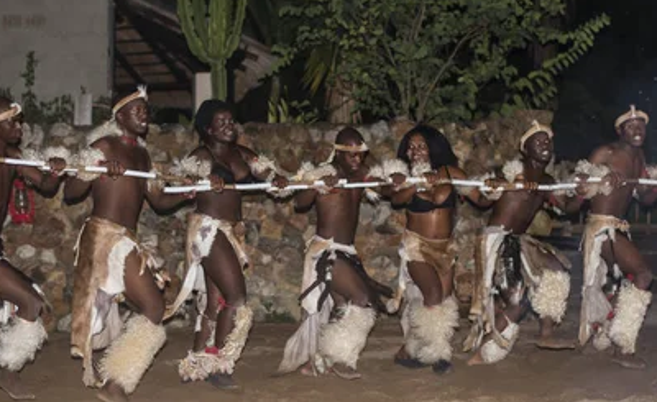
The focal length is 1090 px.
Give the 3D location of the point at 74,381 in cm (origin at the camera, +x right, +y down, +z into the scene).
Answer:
(-173, 123, 746)

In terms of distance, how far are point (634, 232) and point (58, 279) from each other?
6564mm

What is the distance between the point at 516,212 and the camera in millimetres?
7970

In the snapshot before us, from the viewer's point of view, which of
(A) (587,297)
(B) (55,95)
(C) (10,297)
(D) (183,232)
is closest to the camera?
(C) (10,297)

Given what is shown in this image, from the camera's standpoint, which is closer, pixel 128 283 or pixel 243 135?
pixel 128 283

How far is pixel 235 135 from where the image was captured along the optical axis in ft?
25.2

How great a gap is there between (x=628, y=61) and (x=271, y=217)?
54.3 ft

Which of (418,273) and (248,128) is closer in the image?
(418,273)

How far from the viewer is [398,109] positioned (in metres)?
10.9

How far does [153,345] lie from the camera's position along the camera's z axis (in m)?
6.76

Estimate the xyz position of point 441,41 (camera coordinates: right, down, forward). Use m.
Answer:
(1.09, -1.54, 10.53)

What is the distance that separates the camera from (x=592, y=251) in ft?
26.1

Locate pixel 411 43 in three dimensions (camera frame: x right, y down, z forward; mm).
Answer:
(788, -1498, 10366)

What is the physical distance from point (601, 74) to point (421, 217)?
17.8 metres

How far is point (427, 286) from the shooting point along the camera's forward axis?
7.65 meters

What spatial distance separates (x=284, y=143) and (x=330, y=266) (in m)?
2.38

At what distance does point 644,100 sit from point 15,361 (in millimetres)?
20091

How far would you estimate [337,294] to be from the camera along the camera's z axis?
24.8ft

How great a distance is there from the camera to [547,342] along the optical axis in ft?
25.9

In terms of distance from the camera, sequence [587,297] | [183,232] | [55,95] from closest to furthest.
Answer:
[587,297] < [183,232] < [55,95]

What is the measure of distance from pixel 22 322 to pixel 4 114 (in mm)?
1323

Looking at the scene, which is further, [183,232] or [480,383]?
[183,232]

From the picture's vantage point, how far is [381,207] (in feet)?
32.4
